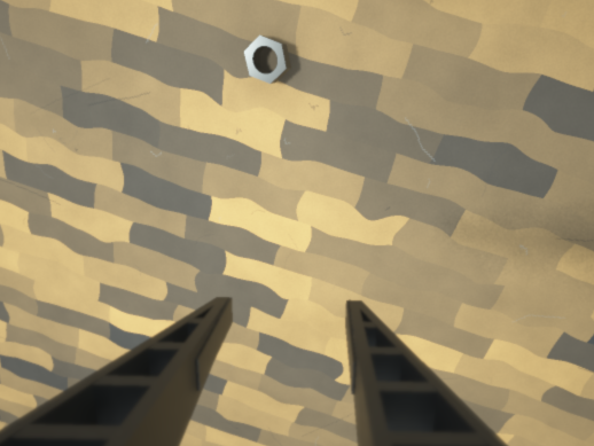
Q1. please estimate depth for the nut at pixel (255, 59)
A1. Around 205 millimetres.

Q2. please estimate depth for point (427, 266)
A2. Around 231 millimetres.

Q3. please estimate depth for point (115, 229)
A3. Around 274 millimetres.

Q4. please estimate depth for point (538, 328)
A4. Around 229 millimetres.

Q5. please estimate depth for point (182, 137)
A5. Around 237 millimetres.

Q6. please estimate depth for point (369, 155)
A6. Around 215 millimetres.

